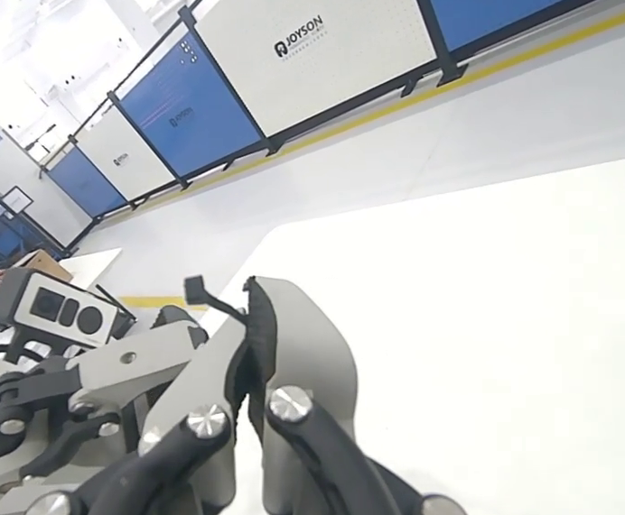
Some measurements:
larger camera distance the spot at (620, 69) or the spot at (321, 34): spot at (321, 34)
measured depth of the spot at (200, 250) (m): 2.79
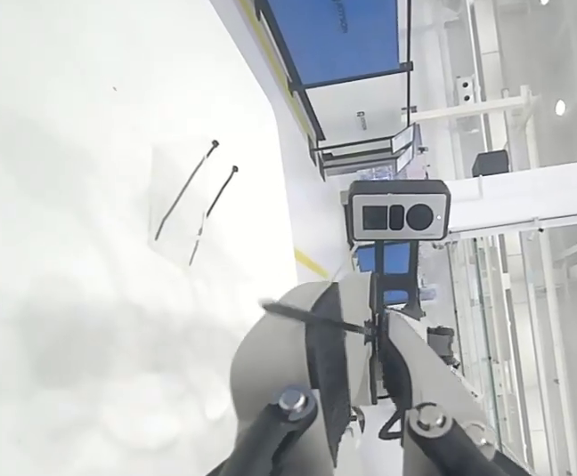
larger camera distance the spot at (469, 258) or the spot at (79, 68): spot at (469, 258)
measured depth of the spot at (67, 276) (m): 0.25
